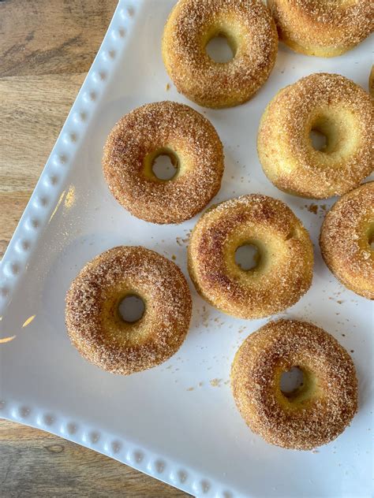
From this vantage point, how far off is the donut at x=304, y=402?
From the lens, the donut at x=304, y=402 is about 0.389 metres away.

In the actual world, point x=25, y=391 is how far from the donut at x=304, y=402?
The 3D distance between point x=25, y=391 and the donut at x=304, y=402 comes to 0.166 metres.

I'd like to know the distance between point x=157, y=115 and point x=188, y=24.
distance from point x=157, y=115 to point x=188, y=24 is roughly 0.056 metres

Depth to point x=25, y=391, please.
The range from the camera to point x=25, y=391 is 0.393 metres.

Camera-to-point x=188, y=24 range?
The camera sees point x=188, y=24 at a depth of 0.382 metres.

Depth of point x=157, y=115 from the viewer?
The distance between the camera and point x=157, y=115 comes out to 0.381 metres.

Distance of point x=301, y=267 from camera < 0.2 metres?
no

